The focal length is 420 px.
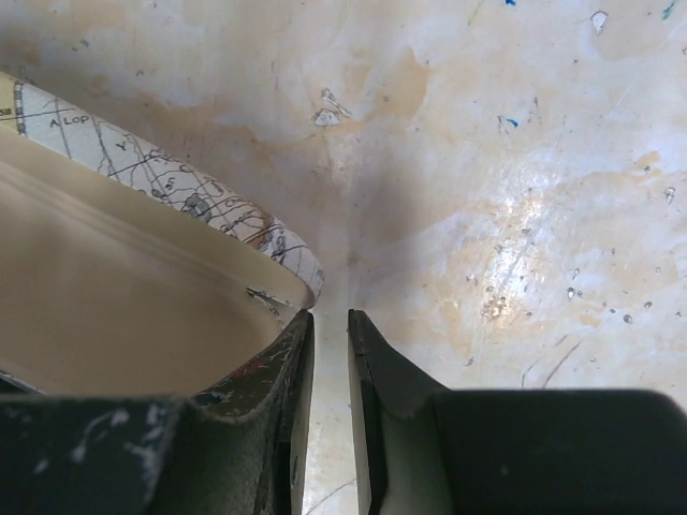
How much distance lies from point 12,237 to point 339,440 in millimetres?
147

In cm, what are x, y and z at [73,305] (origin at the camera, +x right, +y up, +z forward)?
(-9.1, -1.5, 14.1)

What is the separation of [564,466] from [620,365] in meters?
0.143

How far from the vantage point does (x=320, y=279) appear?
0.366 ft

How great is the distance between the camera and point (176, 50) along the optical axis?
141mm

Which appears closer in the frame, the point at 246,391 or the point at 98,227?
the point at 246,391

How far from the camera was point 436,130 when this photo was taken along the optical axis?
135 mm

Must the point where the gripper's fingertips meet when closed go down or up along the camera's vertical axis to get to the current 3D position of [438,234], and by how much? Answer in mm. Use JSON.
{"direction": "up", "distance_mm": 29}

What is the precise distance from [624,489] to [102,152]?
0.365 ft

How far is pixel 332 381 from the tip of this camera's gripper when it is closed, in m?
0.033

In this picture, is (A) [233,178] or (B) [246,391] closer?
(B) [246,391]

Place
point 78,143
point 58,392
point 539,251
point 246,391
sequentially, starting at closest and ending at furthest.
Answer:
point 246,391
point 78,143
point 58,392
point 539,251

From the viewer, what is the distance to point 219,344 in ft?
0.471

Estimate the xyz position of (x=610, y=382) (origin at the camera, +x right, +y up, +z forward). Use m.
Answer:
(0.095, -0.043, 0.149)

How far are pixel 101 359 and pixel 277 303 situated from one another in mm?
58

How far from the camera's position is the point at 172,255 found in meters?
0.155

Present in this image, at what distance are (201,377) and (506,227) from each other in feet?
0.365

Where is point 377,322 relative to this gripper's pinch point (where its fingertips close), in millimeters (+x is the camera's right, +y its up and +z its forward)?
(16, -3, 8)

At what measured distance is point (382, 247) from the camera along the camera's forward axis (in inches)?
5.84

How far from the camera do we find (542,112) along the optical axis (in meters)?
0.128

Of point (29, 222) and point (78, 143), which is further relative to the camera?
point (29, 222)

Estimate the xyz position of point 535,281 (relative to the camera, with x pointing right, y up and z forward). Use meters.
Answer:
(0.065, -0.007, 0.143)

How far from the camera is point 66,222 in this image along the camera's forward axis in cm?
15.7

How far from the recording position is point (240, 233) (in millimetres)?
94

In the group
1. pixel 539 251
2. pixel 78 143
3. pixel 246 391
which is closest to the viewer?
pixel 246 391

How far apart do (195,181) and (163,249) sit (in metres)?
0.067

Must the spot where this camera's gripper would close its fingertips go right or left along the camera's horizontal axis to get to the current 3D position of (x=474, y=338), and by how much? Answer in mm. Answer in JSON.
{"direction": "right", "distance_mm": 51}
